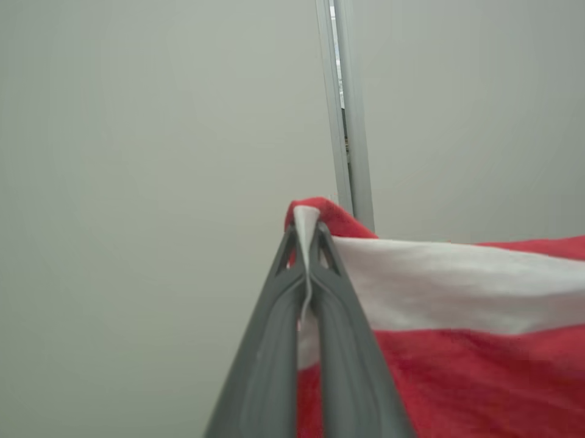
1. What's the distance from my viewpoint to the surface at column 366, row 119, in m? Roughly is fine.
approx. 0.57 meters
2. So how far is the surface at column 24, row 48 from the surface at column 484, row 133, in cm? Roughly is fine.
approx. 83 centimeters
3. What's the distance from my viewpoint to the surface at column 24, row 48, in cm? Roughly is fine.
approx. 44 centimeters
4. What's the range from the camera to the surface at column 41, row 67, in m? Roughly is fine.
approx. 0.45 meters
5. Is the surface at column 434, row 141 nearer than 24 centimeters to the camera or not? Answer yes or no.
no
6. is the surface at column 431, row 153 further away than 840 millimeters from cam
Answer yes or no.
no
